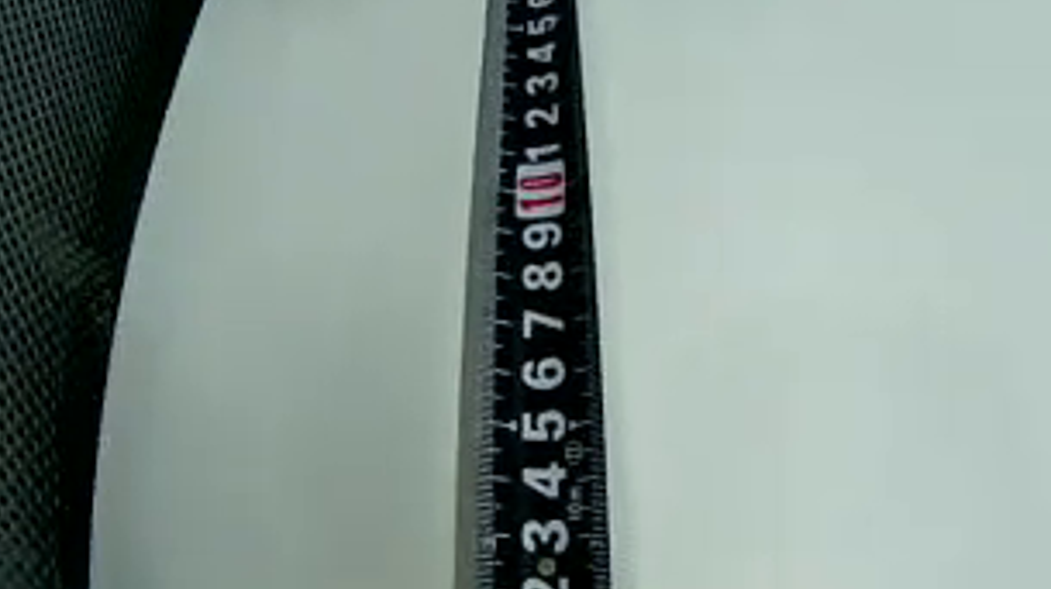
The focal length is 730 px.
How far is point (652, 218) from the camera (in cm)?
15.9
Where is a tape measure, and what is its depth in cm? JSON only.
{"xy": [539, 528], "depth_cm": 12.6}
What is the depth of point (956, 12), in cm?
18.7
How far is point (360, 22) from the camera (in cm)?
18.3
